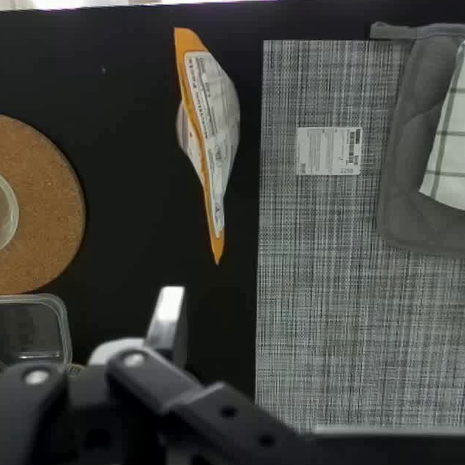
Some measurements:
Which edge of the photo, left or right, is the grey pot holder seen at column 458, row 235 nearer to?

right

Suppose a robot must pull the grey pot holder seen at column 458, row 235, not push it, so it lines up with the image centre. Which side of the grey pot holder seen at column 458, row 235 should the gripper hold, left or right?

left

